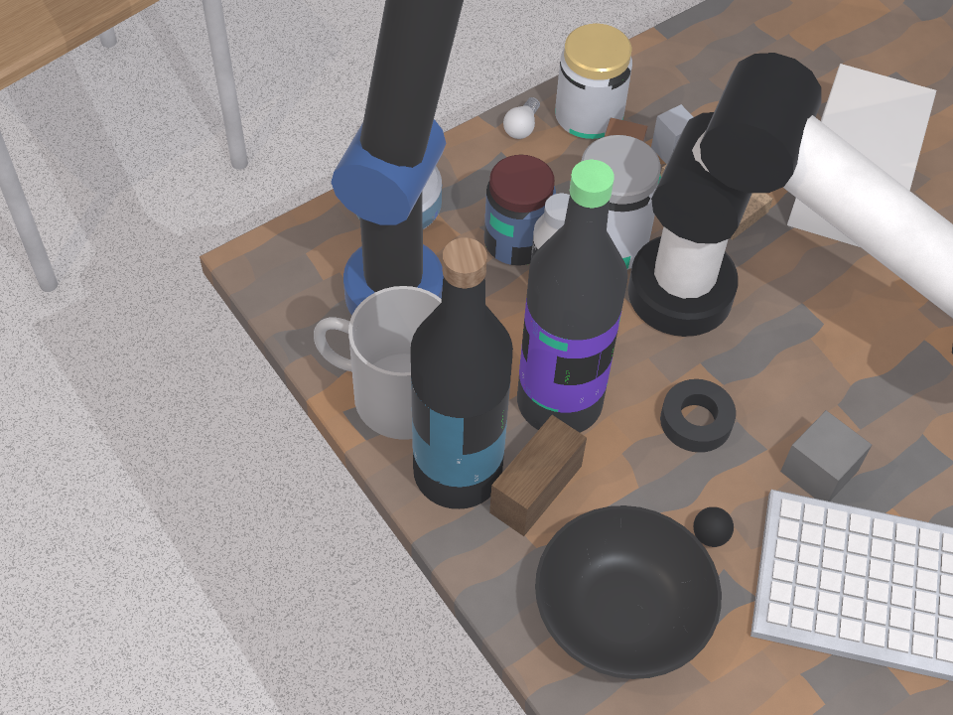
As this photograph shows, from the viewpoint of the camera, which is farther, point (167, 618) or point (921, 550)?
point (167, 618)

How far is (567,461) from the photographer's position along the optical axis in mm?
1153

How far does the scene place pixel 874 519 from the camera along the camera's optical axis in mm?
1167

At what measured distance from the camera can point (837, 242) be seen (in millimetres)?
1346

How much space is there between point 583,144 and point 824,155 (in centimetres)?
37.3

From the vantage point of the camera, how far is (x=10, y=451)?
207.8 centimetres

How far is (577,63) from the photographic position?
1.330 m

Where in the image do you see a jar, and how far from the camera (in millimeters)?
(593, 79), 1339 millimeters

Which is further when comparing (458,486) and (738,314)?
(738,314)

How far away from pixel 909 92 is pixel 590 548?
0.555 meters

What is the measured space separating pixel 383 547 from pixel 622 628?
922mm

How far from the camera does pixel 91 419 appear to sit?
6.926 ft

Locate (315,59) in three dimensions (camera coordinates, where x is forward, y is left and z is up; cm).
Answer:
(252.5, 28.8, 53.3)

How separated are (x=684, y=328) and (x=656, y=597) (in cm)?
25.7

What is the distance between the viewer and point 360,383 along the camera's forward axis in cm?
117.2

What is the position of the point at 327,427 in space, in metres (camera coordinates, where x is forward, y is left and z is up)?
(1.222, 0.129, -0.061)

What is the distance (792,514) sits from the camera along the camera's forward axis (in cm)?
116.8

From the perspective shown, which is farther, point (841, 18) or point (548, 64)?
point (548, 64)
